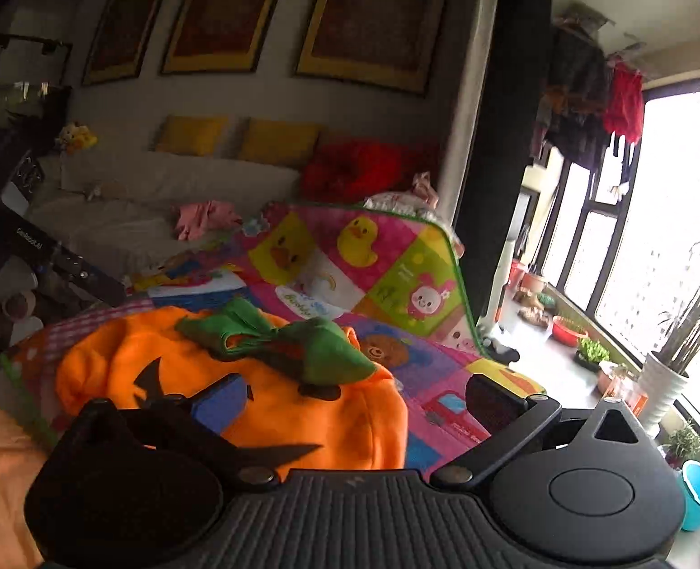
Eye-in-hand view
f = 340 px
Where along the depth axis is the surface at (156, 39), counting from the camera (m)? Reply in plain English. Relative to the camera, the surface at (156, 39) sits at a depth of 1.404 meters.
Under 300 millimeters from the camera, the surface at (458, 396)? No
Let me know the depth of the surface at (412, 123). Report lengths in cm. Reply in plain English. The distance between the lens and the surface at (412, 123) is 144.0 centimeters.
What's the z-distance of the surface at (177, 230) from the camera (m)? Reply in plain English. The range from the camera to the surface at (177, 230) is 1.002 meters.
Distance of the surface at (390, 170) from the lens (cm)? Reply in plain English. The camera sees the surface at (390, 170) at a depth of 119.6 centimeters.
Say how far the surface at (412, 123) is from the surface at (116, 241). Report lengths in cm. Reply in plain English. The Euclidean distance from the surface at (412, 123) to the surface at (116, 241) measures 133.7 centimeters.
